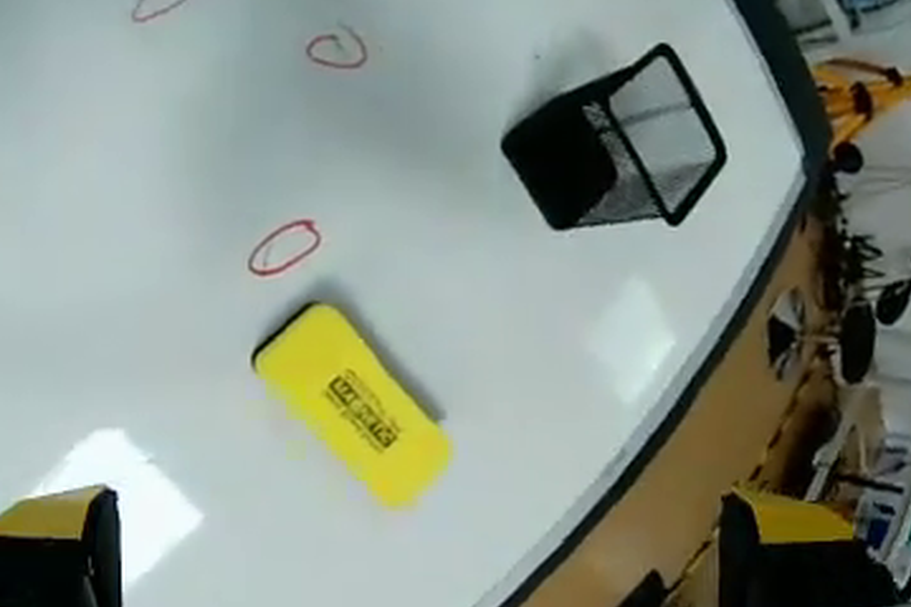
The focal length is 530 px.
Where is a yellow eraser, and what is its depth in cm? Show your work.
Location: (325, 373)
Edges: (320, 439), (391, 375)
Apparent span = √((391 - 320)² + (439 - 375)²) = 96 px
Real span ≈ 4.8 cm
Depth = focal length × real span / apparent span = 530 × 4.8 / 96 = 26.5 cm
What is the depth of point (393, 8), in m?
0.295
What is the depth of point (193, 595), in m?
0.237
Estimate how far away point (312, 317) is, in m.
0.247
